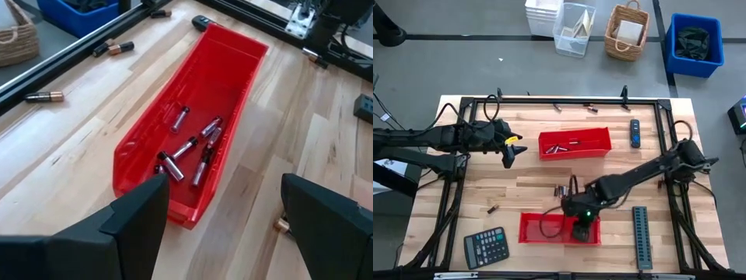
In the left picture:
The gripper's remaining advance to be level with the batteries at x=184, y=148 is 237 millimetres.
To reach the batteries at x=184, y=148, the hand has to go left.
